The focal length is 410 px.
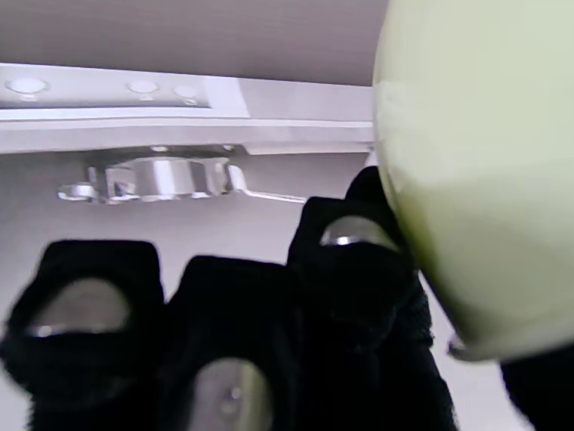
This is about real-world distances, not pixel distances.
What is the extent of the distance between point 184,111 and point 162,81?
0.042 metres

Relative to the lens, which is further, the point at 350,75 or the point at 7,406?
the point at 350,75

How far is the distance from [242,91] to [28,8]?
8.47 inches

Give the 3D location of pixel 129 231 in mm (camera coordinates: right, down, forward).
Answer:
(-132, 13, 339)

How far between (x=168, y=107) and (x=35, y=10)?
138 millimetres

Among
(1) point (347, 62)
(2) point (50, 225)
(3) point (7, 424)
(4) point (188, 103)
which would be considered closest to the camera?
(3) point (7, 424)

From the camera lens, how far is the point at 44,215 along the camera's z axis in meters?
0.319

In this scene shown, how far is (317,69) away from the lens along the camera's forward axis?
481mm

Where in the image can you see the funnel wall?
[539,127]

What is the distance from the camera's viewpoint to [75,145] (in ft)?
1.150

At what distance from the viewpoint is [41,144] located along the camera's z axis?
0.339 meters

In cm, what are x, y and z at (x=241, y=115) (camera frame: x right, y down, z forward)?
(-4.9, -10.8, 43.8)

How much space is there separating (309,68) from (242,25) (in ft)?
0.398

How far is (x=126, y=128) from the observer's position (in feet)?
1.236

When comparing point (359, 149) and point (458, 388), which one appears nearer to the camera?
point (458, 388)

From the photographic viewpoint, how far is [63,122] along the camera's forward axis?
0.355 meters

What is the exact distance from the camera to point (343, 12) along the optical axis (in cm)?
38.6

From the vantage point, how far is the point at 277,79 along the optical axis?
0.484 m
